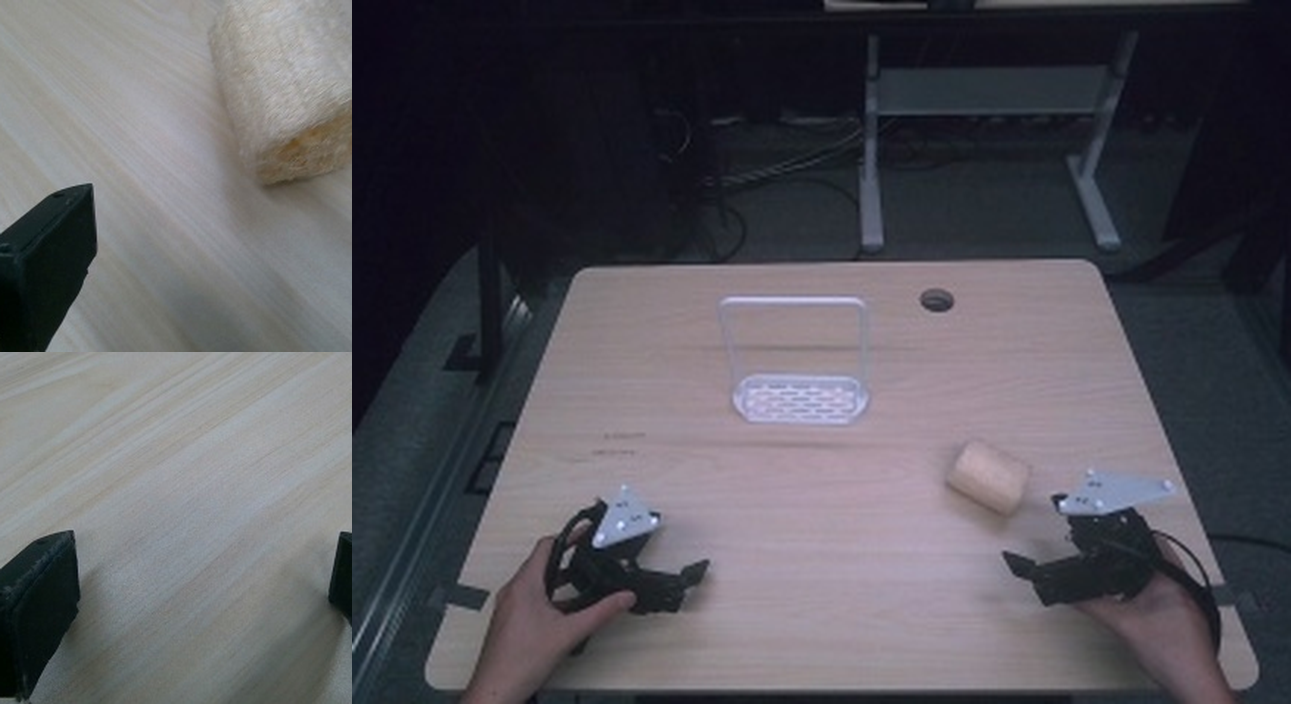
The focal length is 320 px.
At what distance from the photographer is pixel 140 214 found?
0.480ft

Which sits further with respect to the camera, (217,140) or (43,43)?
(43,43)

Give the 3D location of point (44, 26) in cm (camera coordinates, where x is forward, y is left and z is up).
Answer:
(21.2, 8.5, 9.7)

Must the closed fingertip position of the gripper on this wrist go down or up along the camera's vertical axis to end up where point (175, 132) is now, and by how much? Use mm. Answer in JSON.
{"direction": "up", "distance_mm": 29}

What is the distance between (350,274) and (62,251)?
116 mm

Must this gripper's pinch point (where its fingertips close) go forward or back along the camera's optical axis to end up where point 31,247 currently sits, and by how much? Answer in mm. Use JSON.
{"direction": "back", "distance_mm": 49}

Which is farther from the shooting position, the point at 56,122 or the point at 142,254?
the point at 56,122

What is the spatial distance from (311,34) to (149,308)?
122 millimetres

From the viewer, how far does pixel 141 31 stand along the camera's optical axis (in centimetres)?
20.6

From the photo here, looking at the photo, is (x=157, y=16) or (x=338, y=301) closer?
(x=338, y=301)

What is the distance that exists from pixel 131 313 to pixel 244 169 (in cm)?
8.2

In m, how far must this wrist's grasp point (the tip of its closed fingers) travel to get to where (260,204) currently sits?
0.04

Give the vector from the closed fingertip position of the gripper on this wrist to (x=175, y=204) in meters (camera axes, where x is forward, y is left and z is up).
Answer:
(0.037, 0.017, -0.007)

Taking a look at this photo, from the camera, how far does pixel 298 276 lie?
0.13 meters

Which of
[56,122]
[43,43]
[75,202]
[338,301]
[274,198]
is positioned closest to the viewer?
[75,202]

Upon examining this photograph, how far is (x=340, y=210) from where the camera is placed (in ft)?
0.47

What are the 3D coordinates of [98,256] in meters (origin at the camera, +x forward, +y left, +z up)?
(0.138, 0.033, -0.034)

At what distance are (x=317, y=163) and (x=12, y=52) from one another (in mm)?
188

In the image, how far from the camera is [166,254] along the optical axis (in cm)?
13.7

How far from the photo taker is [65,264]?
7.5 centimetres

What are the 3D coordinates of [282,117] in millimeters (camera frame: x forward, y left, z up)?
(107, -36, 20)

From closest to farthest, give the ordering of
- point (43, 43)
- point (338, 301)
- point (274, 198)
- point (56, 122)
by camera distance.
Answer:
1. point (338, 301)
2. point (274, 198)
3. point (56, 122)
4. point (43, 43)

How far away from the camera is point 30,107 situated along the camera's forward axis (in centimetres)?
17.9

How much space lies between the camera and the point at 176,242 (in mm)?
140

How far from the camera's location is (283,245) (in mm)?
137

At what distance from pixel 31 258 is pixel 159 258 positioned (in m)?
0.08

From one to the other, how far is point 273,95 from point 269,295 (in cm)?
7.9
